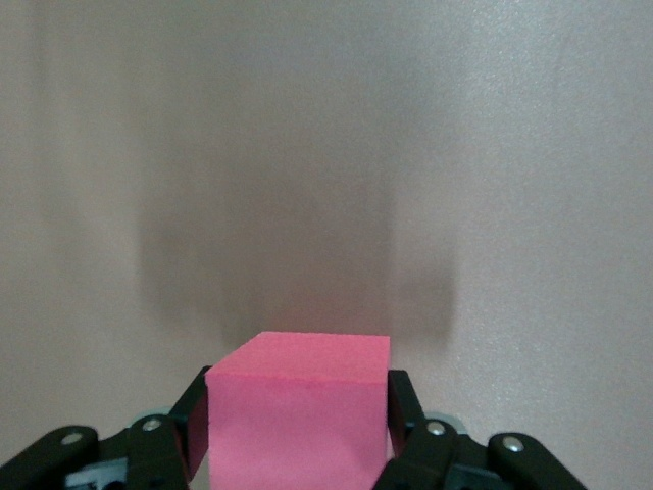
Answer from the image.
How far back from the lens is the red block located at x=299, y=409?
13.0 cm.
